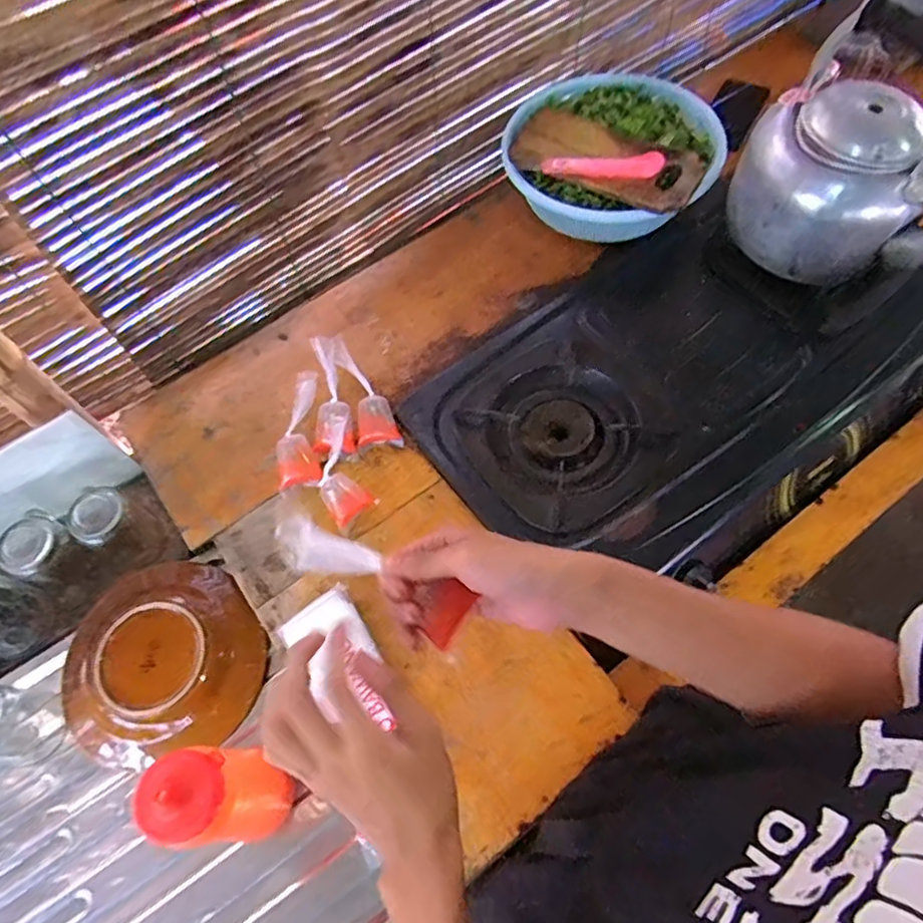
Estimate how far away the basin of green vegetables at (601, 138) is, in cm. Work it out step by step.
Edge pixels: (501, 158), (726, 158)
True size: about 30.1 cm
Size in the image = 726 - 501 = 225 px
Focal length: about 630 px
Depth = focal length * true size / size in the image = 630 * 30.1 / 225 = 84.3 cm
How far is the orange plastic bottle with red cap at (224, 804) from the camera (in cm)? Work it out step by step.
Edge pixels: (132, 803), (296, 789)
True size: about 13.6 cm
Size in the image = sqrt((296 - 132)^2 + (803 - 789)^2) = 165 px
Depth = focal length * true size / size in the image = 630 * 13.6 / 165 = 51.9 cm
